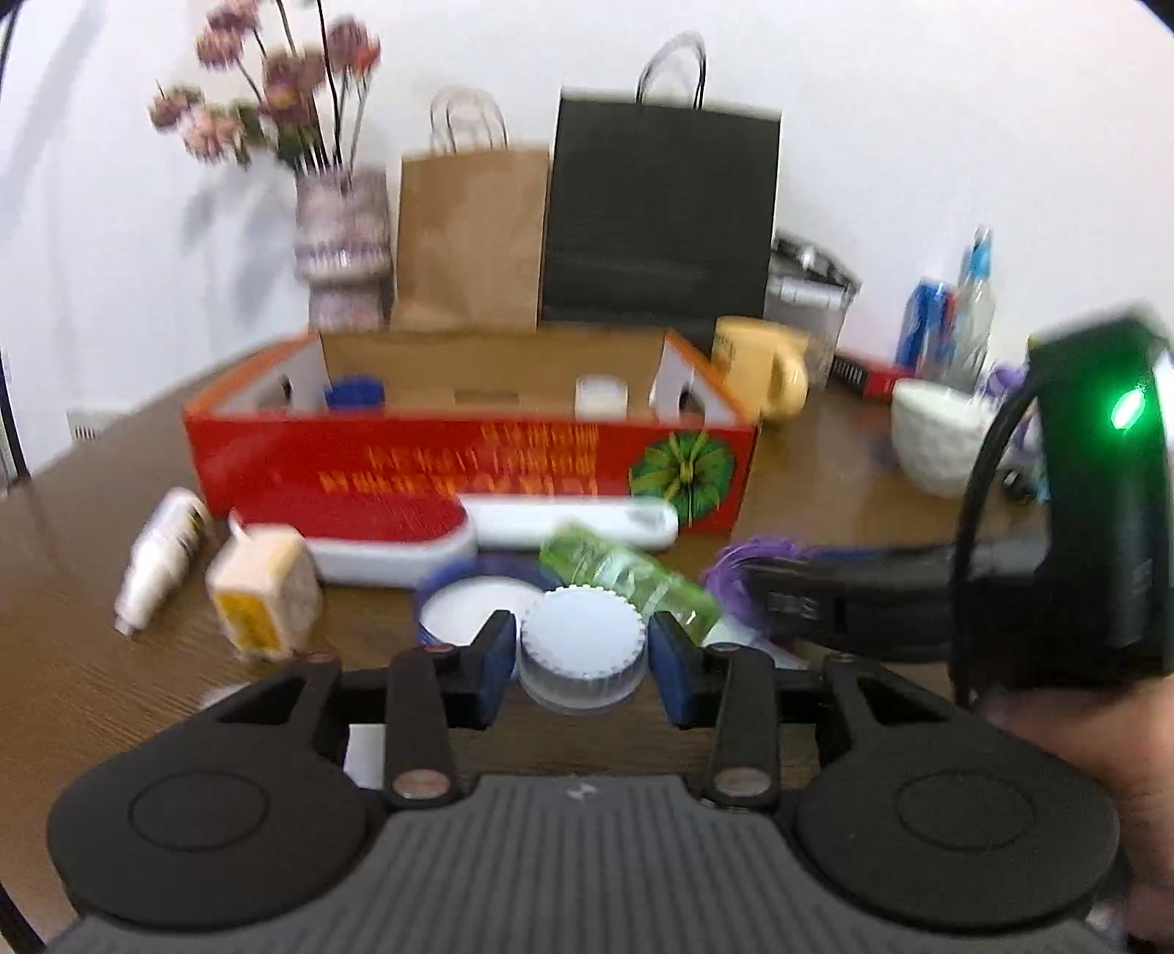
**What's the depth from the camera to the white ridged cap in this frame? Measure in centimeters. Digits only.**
12.8

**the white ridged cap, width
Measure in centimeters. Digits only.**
3.0

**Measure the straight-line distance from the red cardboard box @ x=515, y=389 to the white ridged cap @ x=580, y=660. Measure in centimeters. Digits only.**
38.9

